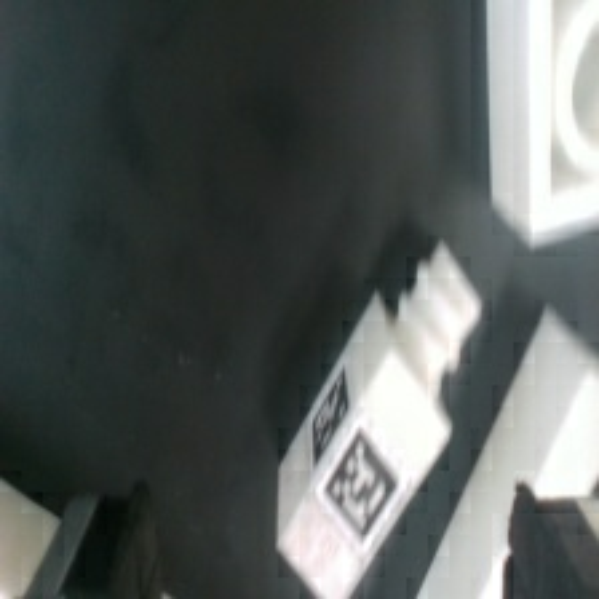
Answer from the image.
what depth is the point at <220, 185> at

approx. 16.4 cm

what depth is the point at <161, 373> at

approx. 17.9 cm

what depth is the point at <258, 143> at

approx. 16.1 cm

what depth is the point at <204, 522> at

approx. 19.4 cm

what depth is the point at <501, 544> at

approx. 16.7 cm

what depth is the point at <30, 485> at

approx. 18.9 cm

